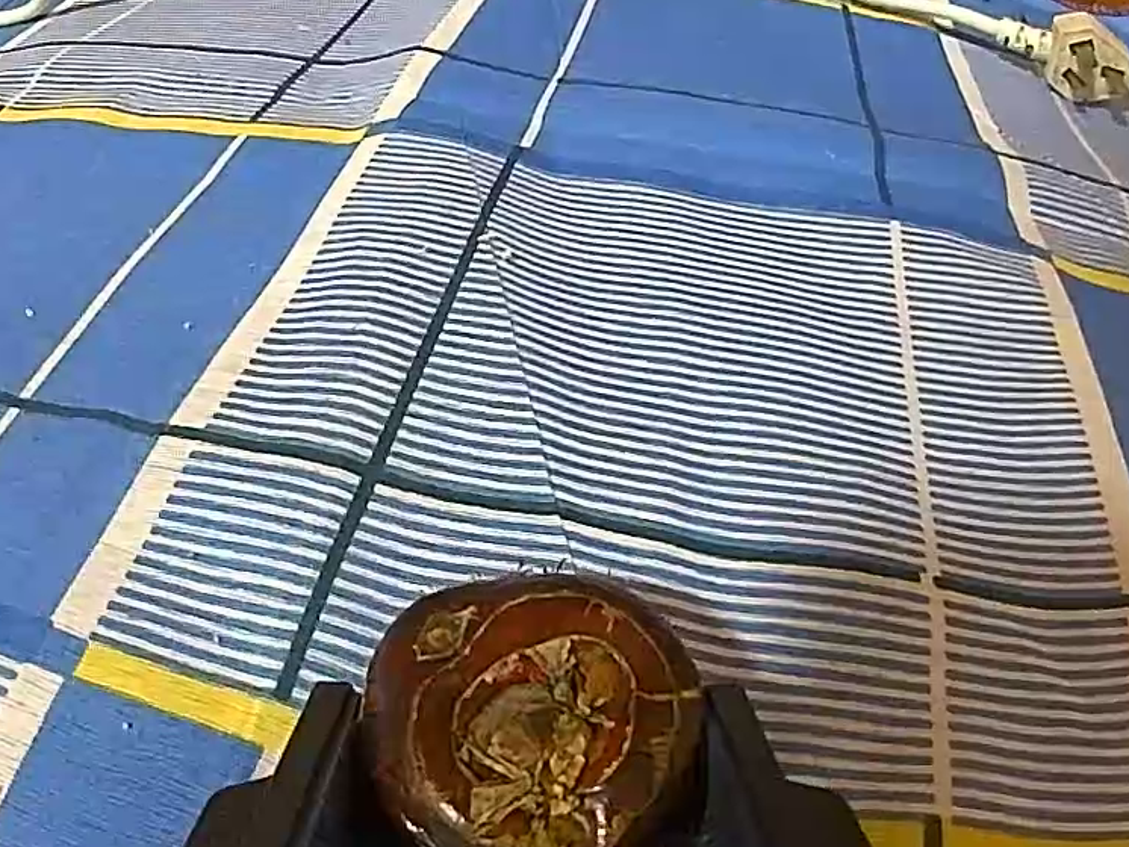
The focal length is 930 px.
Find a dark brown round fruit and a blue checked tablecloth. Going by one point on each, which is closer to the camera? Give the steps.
Dark brown round fruit: at (541, 744), depth ≈ 10.2 cm
Blue checked tablecloth: at (699, 344), depth ≈ 18.0 cm
Depths: 10.2 < 18.0
Closer: dark brown round fruit
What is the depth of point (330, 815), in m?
0.094
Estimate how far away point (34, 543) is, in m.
0.143
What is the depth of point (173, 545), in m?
0.145
